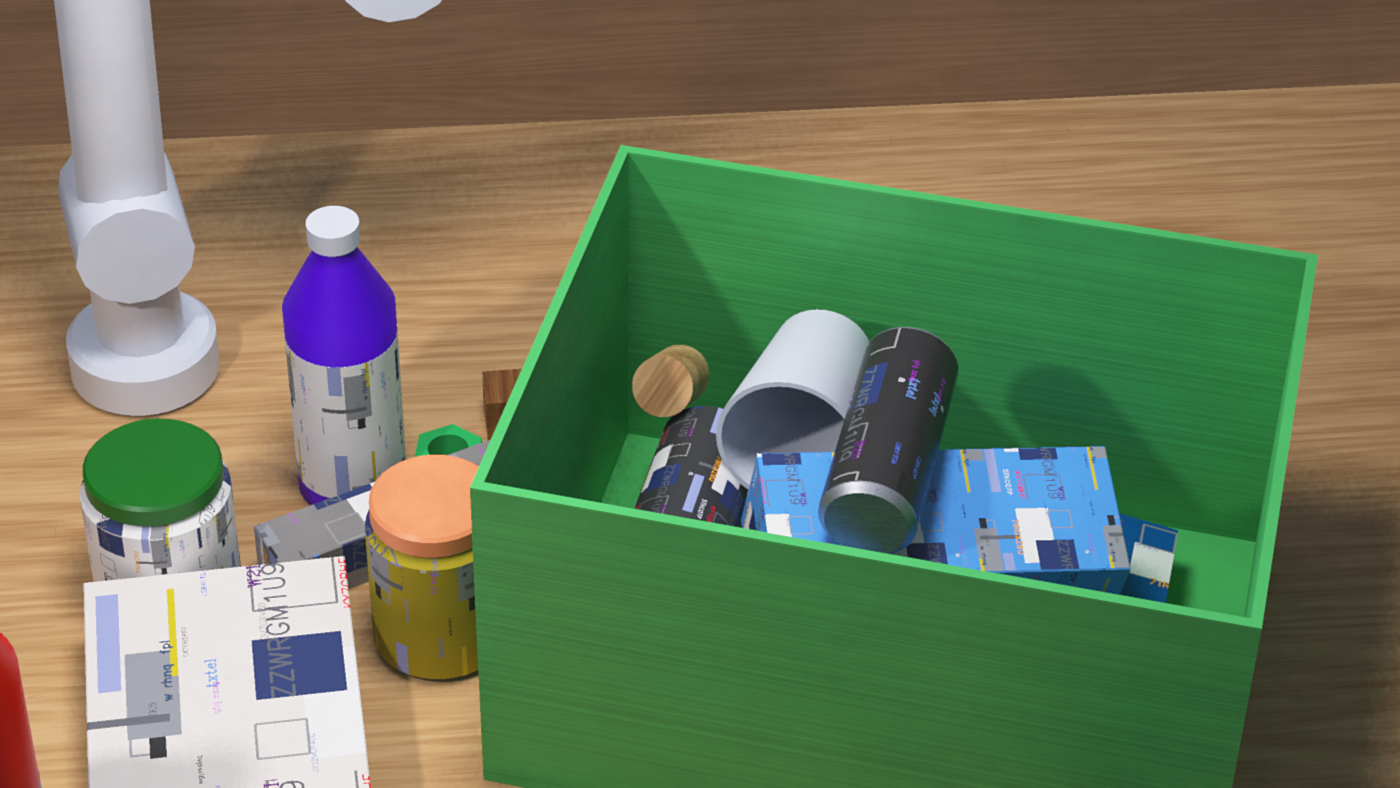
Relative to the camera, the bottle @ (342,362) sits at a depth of 1.8 metres.
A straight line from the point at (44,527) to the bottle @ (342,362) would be 0.2 metres long.
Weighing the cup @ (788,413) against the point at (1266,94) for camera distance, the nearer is the cup @ (788,413).
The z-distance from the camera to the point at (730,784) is 1.7 metres.
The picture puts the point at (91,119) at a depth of 1.8 metres.
